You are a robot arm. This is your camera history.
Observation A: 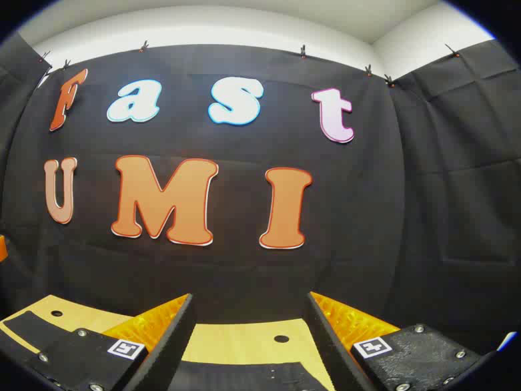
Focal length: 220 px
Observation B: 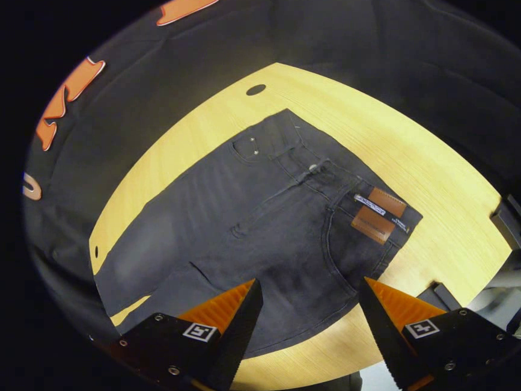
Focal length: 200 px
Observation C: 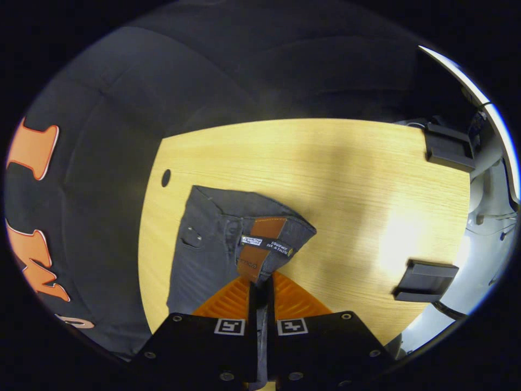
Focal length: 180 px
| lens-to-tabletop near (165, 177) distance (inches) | 16 |
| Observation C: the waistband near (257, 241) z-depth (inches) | 5 |
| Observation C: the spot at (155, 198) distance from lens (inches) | 17 |
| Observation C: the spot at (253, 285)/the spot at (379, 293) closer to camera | spot at (253, 285) |
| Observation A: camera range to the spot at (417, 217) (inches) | 28 |
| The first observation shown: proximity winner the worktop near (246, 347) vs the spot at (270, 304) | worktop near (246, 347) |
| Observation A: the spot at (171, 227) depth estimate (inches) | 24 |
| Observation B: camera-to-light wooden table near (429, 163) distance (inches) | 8 |
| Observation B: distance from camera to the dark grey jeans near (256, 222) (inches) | 10 |
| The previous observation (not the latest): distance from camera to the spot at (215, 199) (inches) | 12 |
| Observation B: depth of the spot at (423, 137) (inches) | 8 |
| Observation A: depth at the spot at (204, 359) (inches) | 16 |
